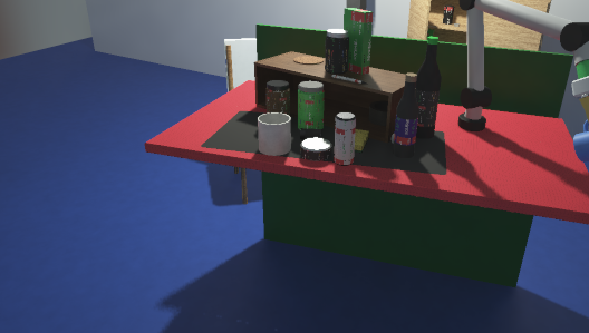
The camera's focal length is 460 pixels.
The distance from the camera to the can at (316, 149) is 1.21 meters.
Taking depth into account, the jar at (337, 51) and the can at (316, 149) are 0.36 meters apart.
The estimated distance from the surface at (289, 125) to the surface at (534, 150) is 0.72 meters.
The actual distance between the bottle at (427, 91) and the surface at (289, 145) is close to 0.43 meters.
